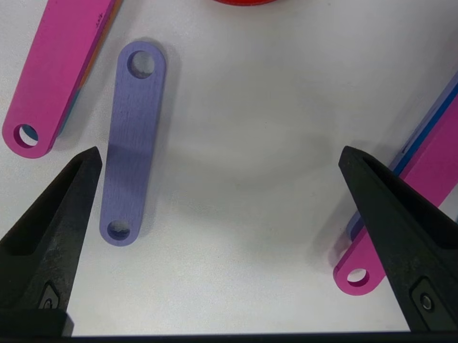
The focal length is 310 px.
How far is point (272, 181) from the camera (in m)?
0.134
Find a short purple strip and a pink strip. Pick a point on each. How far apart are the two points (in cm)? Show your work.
Short purple strip: at (133, 143), depth ≈ 12.6 cm
Pink strip: at (57, 78), depth ≈ 11.6 cm
Offset in the image plane ≈ 3.6 cm
Depth offset = 12.6 − 11.6 = 1.0 cm
Total distance = √(offset in the image plane² + depth offset²) = √(3.6² + 1.0²) = 3.7 cm
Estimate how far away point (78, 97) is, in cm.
12.7
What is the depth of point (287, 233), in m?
0.141
